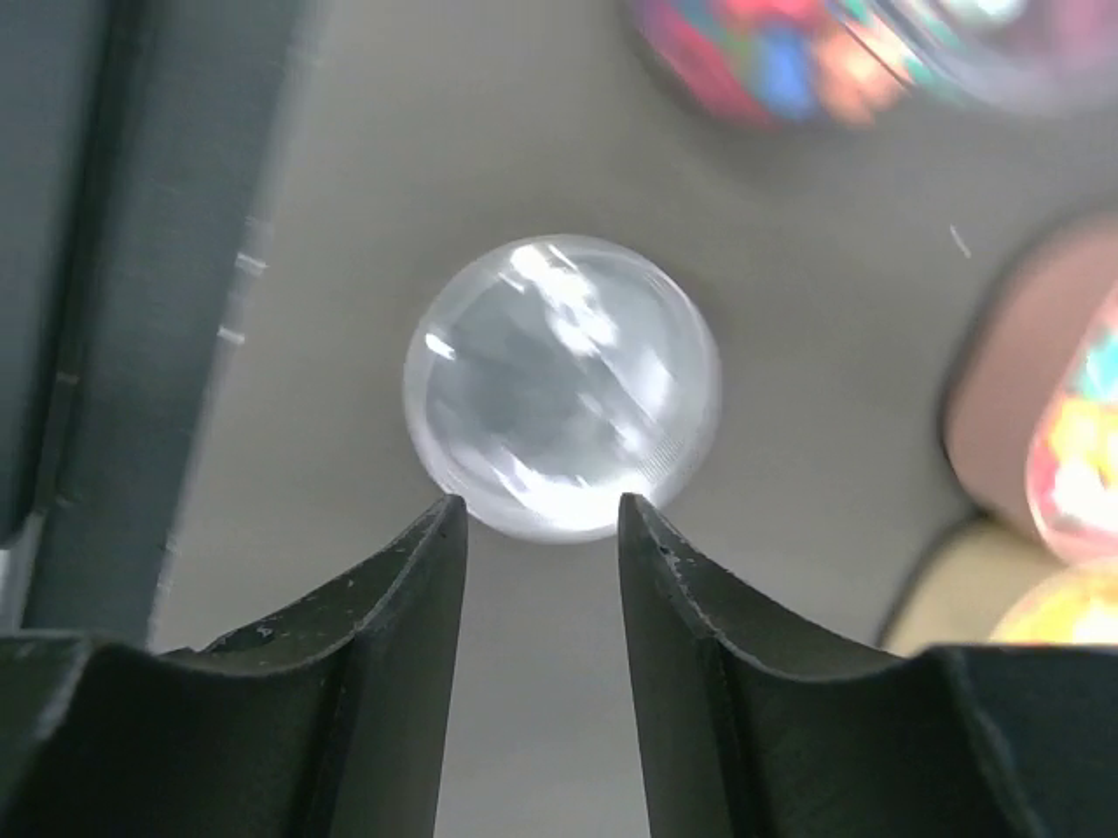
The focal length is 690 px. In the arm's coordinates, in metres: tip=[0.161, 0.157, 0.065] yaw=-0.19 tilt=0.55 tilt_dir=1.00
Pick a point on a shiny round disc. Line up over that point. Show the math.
Shiny round disc: at (565, 383)
Where the gripper would land: (501, 426)
Gap right in the picture ≈ 0.018 m
Gap up in the picture ≈ 0.012 m
Picture right, in the arm's axes = (cos(yaw), sin(yaw)) = (cos(-0.19), sin(-0.19)) = (0.982, -0.189)
Picture up, in the arm's axes = (-sin(yaw), cos(yaw)) = (0.189, 0.982)
Move = gap right × picture right + gap up × picture up = 0.018 × (0.982, -0.189) + 0.012 × (0.189, 0.982) = (0.020, 0.008) m
Target = tip + move = (0.161, 0.157) + (0.020, 0.008) = (0.181, 0.165) m
Length of the move = √(0.020² + 0.008²) = 0.022 m
Lined up before the move (within 0.02 m)? 0.022 ≥ 0.02, so no
